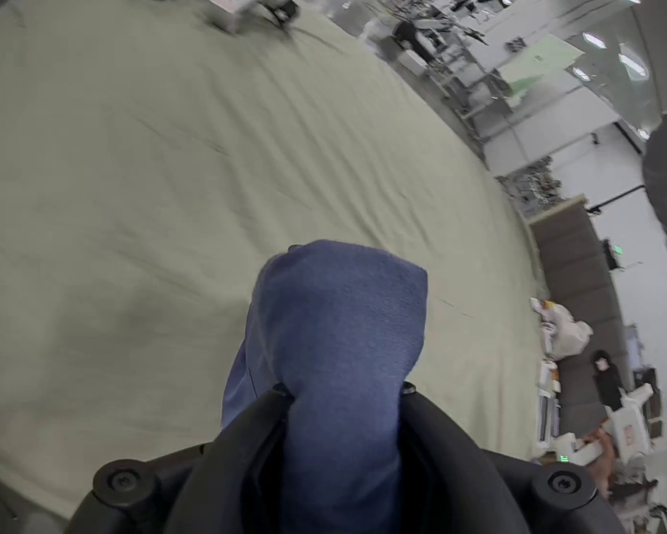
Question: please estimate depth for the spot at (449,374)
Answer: 39.6 centimetres

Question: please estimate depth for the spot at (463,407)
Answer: 39.3 centimetres

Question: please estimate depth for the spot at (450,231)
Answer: 55.7 centimetres

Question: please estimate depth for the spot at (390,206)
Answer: 43.8 centimetres

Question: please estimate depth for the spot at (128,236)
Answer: 19.1 centimetres

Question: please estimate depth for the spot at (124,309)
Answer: 17.4 centimetres

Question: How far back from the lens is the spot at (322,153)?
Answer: 37.7 centimetres

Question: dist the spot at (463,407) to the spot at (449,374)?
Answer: 7.3 centimetres

